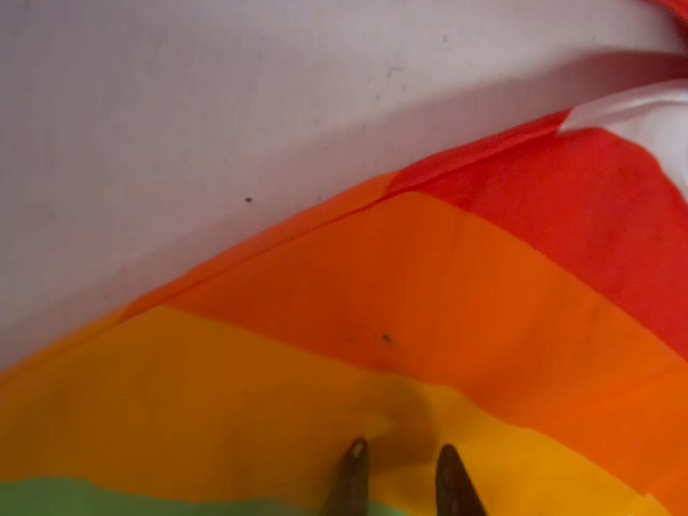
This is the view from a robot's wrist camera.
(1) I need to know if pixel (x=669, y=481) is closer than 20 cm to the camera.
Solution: yes
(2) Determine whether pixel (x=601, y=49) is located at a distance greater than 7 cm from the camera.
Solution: yes
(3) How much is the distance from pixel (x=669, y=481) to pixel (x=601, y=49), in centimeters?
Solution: 13.0 cm
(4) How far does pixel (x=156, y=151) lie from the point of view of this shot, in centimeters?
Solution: 9.5 cm
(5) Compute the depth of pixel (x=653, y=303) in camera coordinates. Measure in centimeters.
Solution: 9.1 cm
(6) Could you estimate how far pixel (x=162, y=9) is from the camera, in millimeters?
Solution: 92 mm
